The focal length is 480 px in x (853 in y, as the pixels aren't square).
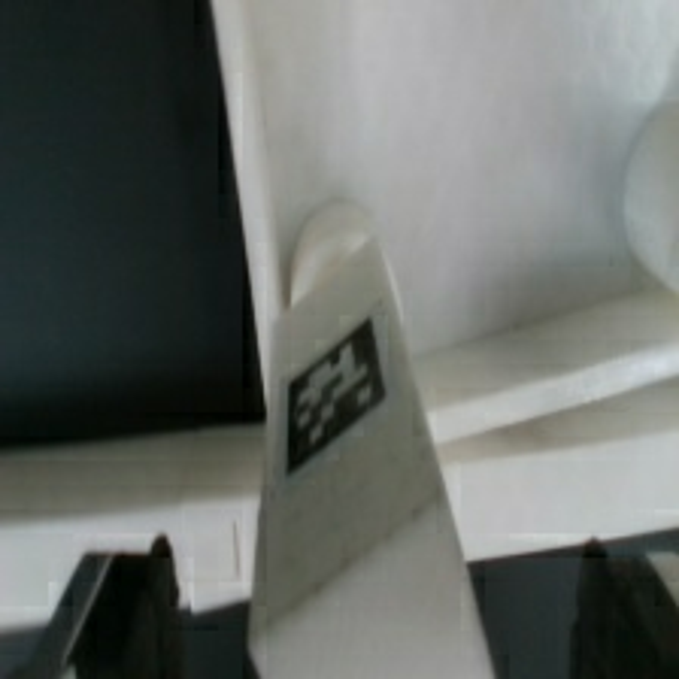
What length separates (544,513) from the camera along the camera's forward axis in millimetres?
155

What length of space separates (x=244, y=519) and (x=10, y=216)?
9.3 cm

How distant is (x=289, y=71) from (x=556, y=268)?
0.100 metres

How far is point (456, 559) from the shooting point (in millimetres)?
69

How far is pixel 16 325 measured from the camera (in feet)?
0.523

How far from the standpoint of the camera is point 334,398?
0.095 m

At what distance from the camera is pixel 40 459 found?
16.6 cm

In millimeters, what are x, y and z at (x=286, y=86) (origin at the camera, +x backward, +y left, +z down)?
(-151, 18, -44)

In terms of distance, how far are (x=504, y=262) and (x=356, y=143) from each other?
0.188 feet

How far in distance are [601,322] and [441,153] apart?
2.63 inches

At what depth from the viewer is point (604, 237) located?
0.556 ft

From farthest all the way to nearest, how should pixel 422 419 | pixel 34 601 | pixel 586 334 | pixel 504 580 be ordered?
pixel 504 580
pixel 586 334
pixel 34 601
pixel 422 419

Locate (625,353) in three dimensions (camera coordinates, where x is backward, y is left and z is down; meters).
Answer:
(-0.155, -0.091, 0.003)

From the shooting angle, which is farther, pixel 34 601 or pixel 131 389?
pixel 131 389

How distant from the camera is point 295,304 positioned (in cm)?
12.7

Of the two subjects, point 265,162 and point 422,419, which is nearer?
point 422,419

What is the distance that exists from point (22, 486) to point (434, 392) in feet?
0.446

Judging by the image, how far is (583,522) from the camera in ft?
0.512

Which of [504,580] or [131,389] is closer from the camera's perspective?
[131,389]

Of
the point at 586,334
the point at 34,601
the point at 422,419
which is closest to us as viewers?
the point at 422,419

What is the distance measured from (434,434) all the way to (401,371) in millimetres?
65

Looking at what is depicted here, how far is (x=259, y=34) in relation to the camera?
0.484 ft

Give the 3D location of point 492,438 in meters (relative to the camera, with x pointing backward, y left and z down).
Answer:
(-0.152, -0.047, 0.019)
